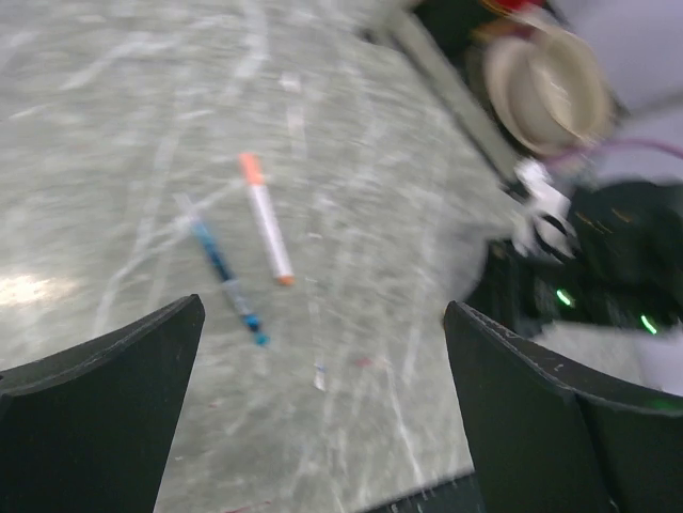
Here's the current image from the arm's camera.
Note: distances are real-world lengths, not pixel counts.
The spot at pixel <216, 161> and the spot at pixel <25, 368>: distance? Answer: 307 mm
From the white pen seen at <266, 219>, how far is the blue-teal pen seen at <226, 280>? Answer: About 65 mm apart.
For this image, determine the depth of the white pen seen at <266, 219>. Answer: 373 mm from the camera.
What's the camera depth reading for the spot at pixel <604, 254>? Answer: About 287 mm from the camera.
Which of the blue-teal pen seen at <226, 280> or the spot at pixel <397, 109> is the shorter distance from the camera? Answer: That's the blue-teal pen seen at <226, 280>.
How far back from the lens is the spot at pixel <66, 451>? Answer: Approximately 77 mm.
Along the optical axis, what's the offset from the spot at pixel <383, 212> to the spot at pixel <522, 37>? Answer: By about 115 mm.
